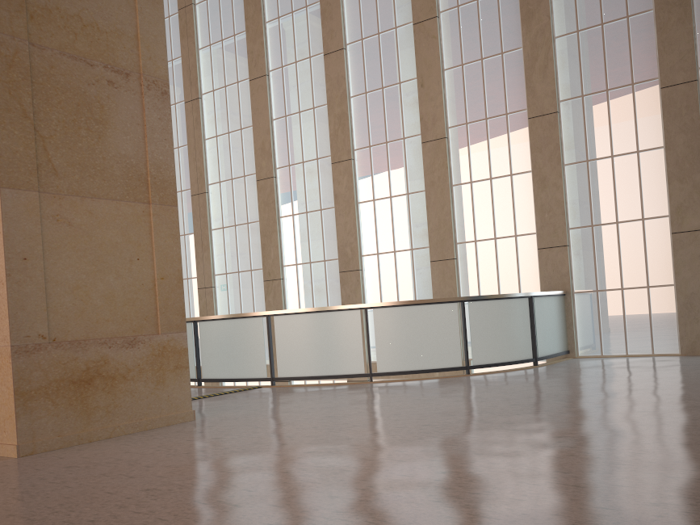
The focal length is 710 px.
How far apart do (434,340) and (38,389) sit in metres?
8.85

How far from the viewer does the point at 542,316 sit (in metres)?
17.3

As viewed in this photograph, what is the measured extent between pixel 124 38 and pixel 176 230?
10.0 ft

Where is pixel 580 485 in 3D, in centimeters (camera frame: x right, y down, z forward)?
(189, 183, 577)

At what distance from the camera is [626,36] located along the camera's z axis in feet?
59.8

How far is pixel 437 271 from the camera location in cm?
2094

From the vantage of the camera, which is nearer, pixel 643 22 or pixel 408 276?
pixel 643 22

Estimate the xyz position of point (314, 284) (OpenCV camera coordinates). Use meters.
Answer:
(-1.18, 0.75, 23.72)

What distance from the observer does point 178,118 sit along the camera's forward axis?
90.6 ft

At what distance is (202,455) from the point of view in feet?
27.2

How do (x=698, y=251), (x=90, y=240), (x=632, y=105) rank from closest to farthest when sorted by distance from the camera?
(x=90, y=240) → (x=698, y=251) → (x=632, y=105)

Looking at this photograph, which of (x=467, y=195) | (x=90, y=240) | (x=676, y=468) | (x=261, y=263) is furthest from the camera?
(x=261, y=263)

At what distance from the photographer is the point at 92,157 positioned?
10597 mm

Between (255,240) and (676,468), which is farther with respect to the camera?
(255,240)

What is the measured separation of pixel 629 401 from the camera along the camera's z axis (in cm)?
1023

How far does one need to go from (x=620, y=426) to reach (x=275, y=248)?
17336 mm

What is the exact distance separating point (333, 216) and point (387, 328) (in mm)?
8140

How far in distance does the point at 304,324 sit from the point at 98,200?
6.72 m

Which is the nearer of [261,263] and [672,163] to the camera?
[672,163]

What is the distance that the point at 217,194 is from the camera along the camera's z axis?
26.4 meters

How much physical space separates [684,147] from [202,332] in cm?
1247

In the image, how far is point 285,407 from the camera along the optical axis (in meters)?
12.4

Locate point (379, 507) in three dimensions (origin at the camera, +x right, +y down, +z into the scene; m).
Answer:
(0.24, 1.93, 5.52)
